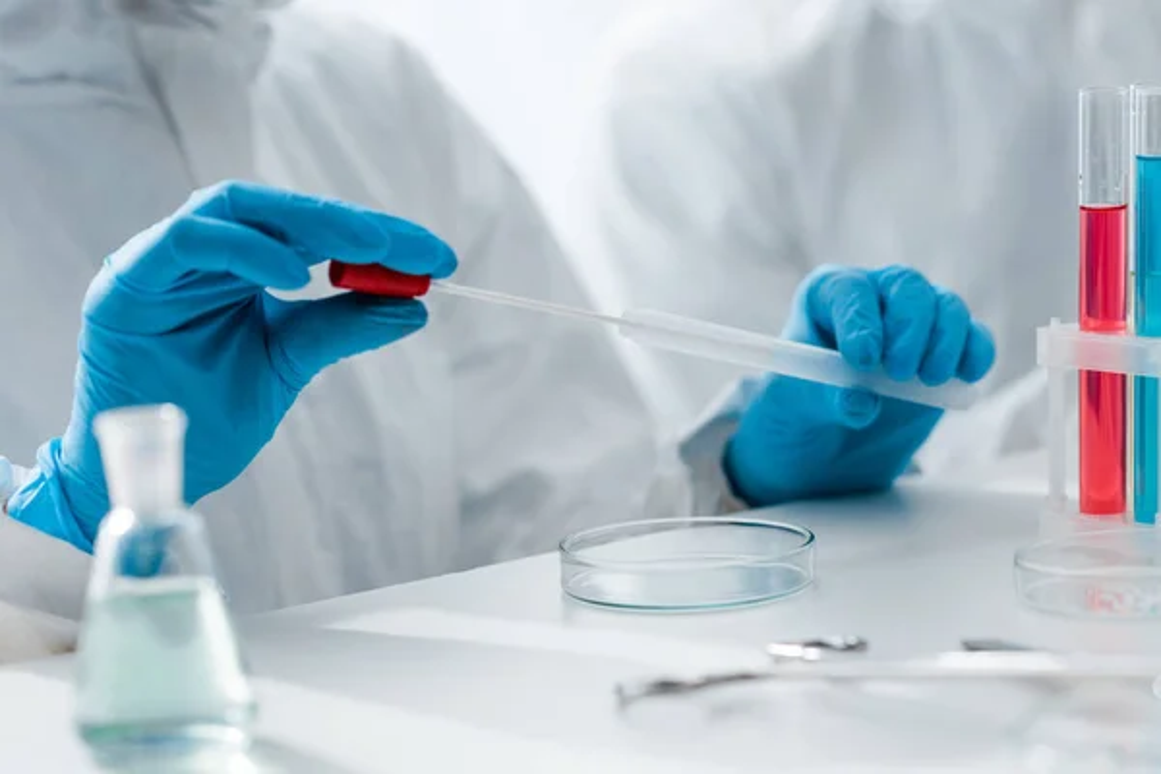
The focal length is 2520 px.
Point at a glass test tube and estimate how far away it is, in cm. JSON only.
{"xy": [1103, 293], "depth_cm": 98.4}
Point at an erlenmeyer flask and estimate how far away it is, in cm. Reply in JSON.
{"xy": [157, 606], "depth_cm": 71.8}
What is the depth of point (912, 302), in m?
1.040
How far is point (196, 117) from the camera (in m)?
1.056
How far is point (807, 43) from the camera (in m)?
1.302
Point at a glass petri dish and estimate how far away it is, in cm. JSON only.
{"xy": [687, 564], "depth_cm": 94.6}
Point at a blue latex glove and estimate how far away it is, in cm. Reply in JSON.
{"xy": [219, 335], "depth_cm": 96.1}
